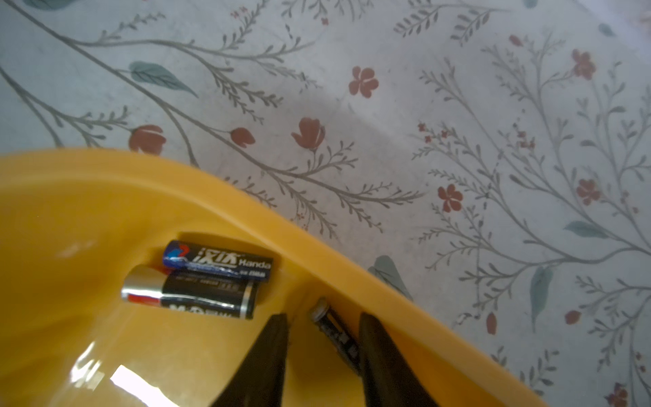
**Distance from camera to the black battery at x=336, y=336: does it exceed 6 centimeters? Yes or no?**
yes

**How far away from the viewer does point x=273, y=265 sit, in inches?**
4.0 inches

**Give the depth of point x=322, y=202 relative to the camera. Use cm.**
11.4 centimeters

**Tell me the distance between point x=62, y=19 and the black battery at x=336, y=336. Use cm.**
18.5 centimeters

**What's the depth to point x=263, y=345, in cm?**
7.5 centimeters

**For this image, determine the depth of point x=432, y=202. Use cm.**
12.2 centimeters

